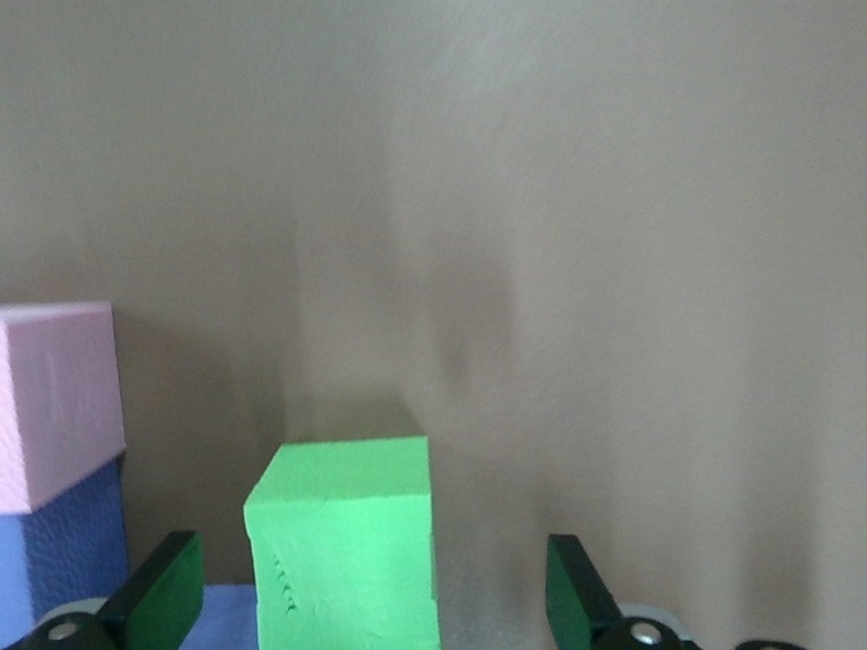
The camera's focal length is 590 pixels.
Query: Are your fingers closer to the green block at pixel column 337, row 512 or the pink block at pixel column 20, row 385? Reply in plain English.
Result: Checking the green block at pixel column 337, row 512 against the pink block at pixel column 20, row 385, the one nearer my gripper is the green block.
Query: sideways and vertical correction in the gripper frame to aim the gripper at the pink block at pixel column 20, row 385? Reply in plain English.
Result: The in-plane displacement from the gripper axis to the pink block at pixel column 20, row 385 amounts to 4.3 inches left and 1.9 inches up.
